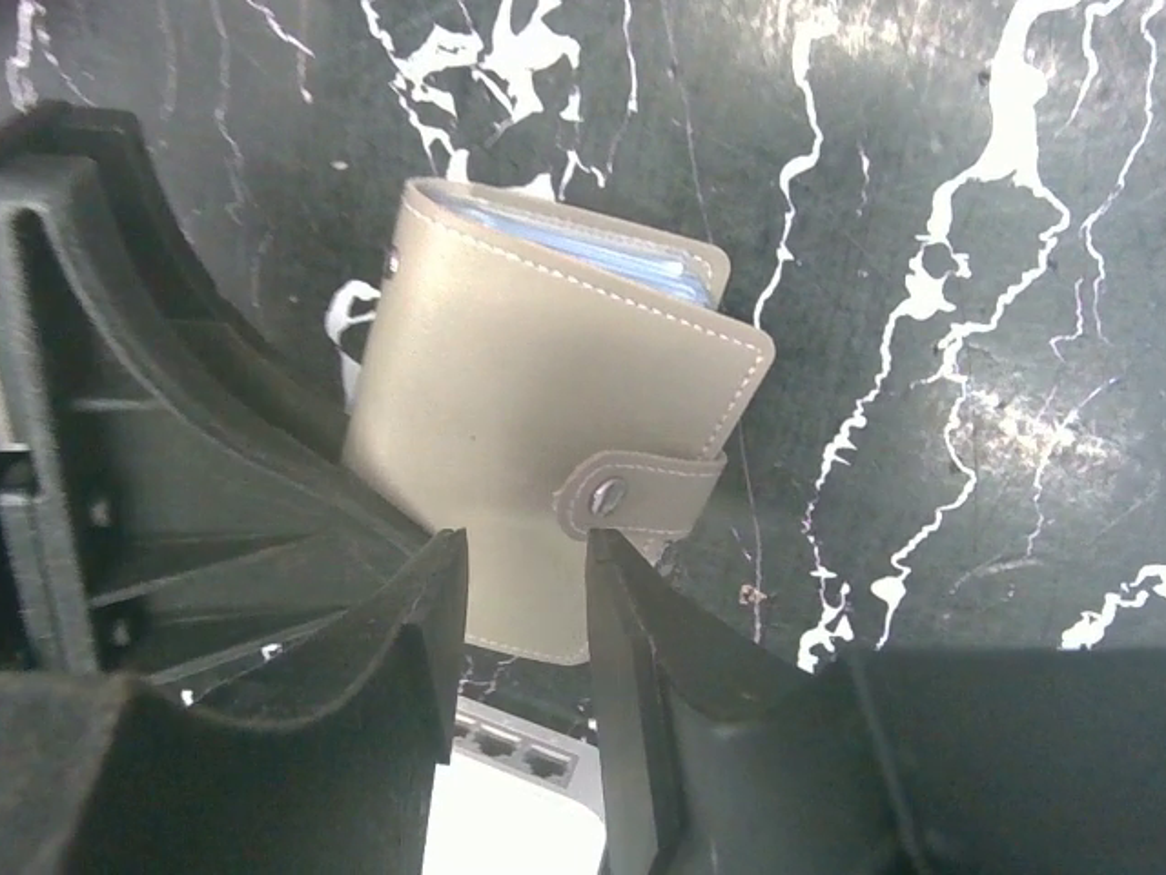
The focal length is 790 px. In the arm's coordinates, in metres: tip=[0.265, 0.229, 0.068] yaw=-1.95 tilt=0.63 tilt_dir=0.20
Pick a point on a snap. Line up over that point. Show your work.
Snap: at (603, 494)
Going straight down, the gripper lands at: (571, 491)
Offset right in the picture: about 0.006 m
Offset up in the picture: about -0.001 m
Picture right, in the arm's axes = (cos(yaw), sin(yaw)) = (cos(-1.95), sin(-1.95)) = (-0.370, -0.929)
Picture up, in the arm's axes = (-sin(yaw), cos(yaw)) = (0.929, -0.370)
Move = offset right * picture right + offset up * picture up = 0.006 * (-0.370, -0.929) + (-0.001) * (0.929, -0.370) = (-0.003, -0.005) m
Target = tip + move = (0.265, 0.229) + (-0.003, -0.005) = (0.262, 0.224) m
Length of the move = sqrt((-0.003)^2 + (-0.005)^2) = 0.006 m
Lined up to begin with (within 0.02 m)? 0.006 < 0.02, so yes
